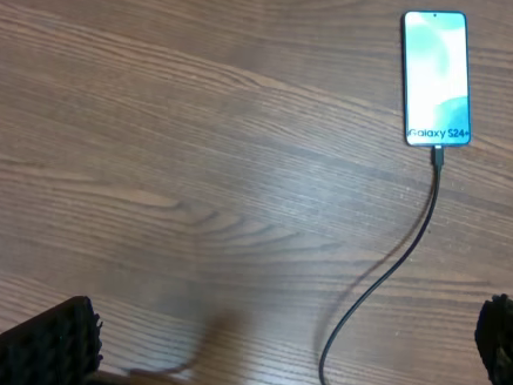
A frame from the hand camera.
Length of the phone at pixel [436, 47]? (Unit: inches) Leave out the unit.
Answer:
6.2
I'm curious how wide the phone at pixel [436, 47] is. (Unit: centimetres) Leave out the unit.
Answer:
7.4
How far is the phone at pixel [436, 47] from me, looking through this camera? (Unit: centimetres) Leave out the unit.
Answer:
43.5
